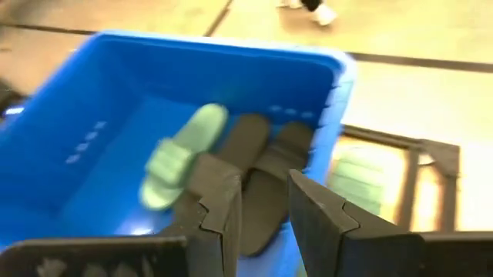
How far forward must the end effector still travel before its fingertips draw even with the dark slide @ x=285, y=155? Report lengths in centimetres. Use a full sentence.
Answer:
In the gripper's forward direction, the gap from the tips to the dark slide @ x=285, y=155 measures 30.7 centimetres.
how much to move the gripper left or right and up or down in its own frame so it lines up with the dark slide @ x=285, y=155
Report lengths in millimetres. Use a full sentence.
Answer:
In the tool frame, pointing the fingers straight at the dark slide @ x=285, y=155 calls for a shift of 57 millimetres right and 129 millimetres down.
